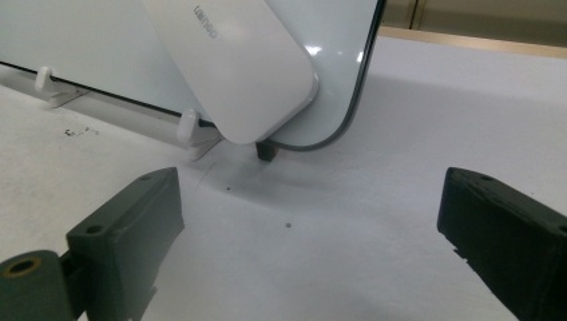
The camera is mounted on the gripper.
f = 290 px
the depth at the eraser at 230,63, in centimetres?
15.8 centimetres from the camera.
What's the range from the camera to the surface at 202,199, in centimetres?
Its depth is about 17.6 centimetres.
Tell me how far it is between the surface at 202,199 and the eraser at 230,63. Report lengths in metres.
Just about 0.081 metres.
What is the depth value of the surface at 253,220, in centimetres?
It's 16.4 centimetres away.
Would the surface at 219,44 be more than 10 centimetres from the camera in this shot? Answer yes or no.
Yes.
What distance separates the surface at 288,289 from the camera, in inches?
Maybe 5.3 inches.
